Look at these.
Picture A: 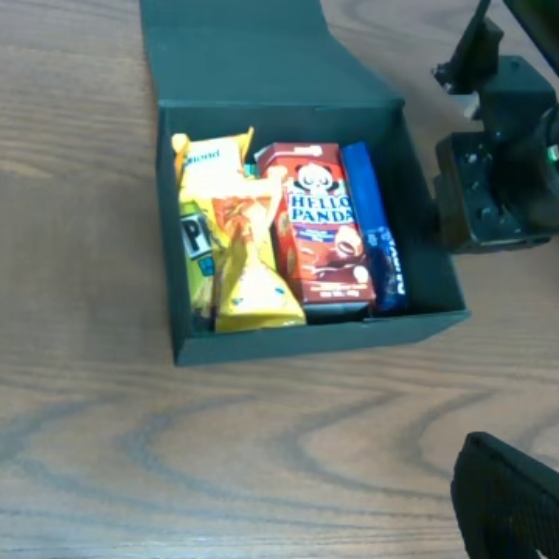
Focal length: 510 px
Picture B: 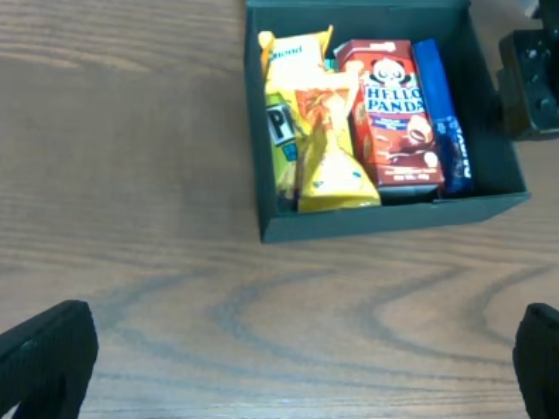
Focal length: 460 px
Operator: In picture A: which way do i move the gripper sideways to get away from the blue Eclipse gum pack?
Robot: left
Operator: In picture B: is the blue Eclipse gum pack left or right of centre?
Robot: right
